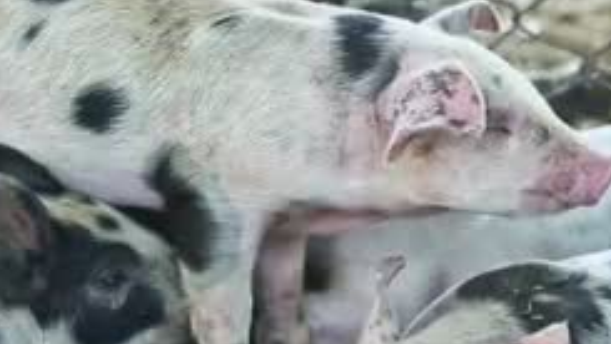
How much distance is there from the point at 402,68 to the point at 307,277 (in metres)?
0.56

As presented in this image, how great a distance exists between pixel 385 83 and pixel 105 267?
0.56 m

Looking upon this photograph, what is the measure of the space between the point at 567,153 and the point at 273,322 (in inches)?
25.0

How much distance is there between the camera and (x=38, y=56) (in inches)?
162

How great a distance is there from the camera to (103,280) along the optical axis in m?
4.09

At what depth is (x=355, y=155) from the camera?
154 inches

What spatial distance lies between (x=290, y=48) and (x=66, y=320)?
57 centimetres

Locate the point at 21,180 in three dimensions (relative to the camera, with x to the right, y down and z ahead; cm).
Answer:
(-46, 1, 408)

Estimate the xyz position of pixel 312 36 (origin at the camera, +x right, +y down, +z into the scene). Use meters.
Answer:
(0.01, -0.21, 4.00)

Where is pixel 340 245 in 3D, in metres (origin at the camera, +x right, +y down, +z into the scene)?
(0.06, 0.13, 4.32)

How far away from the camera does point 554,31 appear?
247 inches

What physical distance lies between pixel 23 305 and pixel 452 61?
80 cm

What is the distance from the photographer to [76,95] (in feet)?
13.4

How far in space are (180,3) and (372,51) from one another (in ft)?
1.21

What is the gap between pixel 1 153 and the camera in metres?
4.11

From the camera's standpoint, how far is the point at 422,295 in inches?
170

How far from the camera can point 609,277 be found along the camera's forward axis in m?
3.97

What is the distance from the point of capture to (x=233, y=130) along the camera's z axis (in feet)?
13.0

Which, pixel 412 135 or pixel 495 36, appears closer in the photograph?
pixel 412 135
